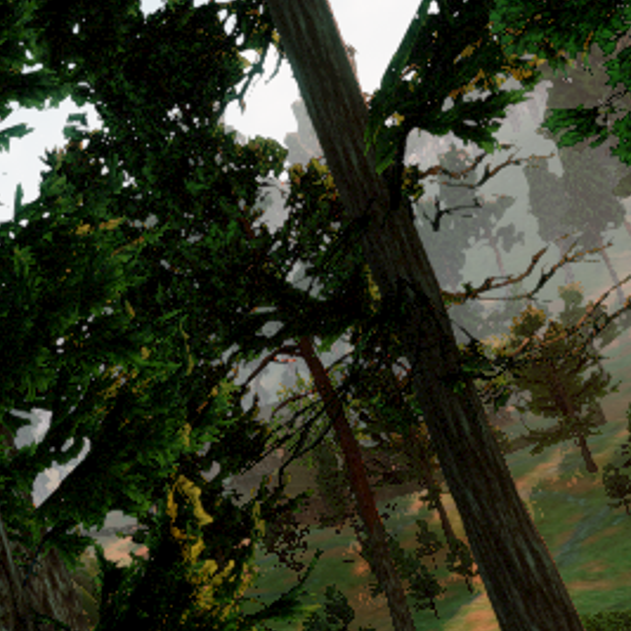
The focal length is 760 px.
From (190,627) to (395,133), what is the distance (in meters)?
12.4

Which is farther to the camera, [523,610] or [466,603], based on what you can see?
[466,603]

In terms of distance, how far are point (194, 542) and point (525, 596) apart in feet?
41.2

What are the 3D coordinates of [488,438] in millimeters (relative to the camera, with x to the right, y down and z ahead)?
(3853, 2964, 18486)

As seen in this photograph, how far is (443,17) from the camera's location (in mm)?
15330

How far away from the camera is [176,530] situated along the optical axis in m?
7.36

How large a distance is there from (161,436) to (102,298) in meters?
1.23

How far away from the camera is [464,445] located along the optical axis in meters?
18.3

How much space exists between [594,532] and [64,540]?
51303 mm

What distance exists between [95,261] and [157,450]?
162cm

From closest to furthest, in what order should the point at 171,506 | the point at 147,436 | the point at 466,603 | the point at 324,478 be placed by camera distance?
1. the point at 147,436
2. the point at 171,506
3. the point at 466,603
4. the point at 324,478

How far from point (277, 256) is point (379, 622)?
110 ft

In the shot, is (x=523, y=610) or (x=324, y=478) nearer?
(x=523, y=610)

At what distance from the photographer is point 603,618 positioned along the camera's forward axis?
3415 centimetres

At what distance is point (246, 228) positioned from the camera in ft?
85.7

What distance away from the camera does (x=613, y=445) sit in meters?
68.9

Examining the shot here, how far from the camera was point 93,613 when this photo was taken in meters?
54.8

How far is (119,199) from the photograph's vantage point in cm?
2511

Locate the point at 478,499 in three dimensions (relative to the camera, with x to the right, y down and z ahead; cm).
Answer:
(364, 437, 1823)

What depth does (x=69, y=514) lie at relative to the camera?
22.0 feet

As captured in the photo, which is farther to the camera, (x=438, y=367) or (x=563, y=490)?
(x=563, y=490)

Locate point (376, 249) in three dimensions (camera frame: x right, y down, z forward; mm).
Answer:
(1293, -1460, 18736)

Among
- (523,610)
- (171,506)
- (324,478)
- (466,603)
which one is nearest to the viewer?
(171,506)
